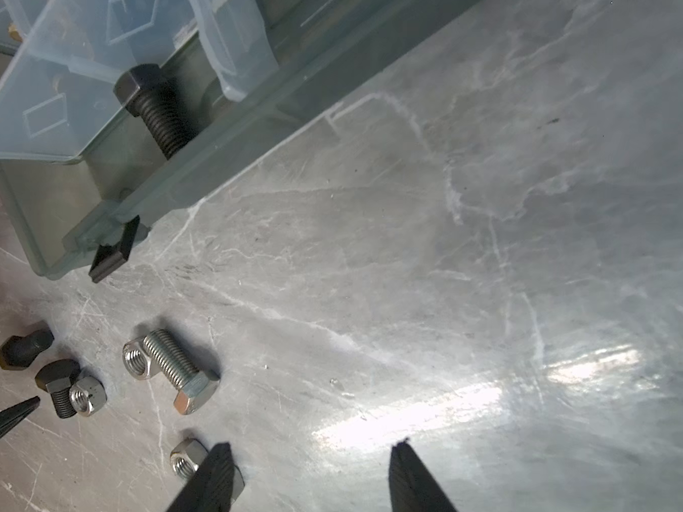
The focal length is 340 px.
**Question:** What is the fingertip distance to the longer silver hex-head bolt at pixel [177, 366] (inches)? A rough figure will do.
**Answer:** The longer silver hex-head bolt at pixel [177, 366] is 5 inches away.

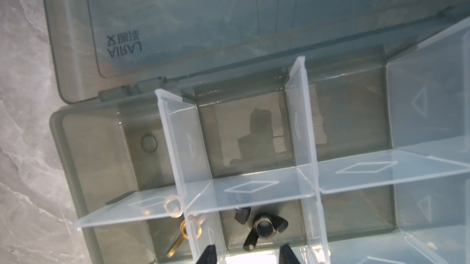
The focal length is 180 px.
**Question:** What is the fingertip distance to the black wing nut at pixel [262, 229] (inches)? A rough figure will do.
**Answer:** The black wing nut at pixel [262, 229] is 2 inches away.

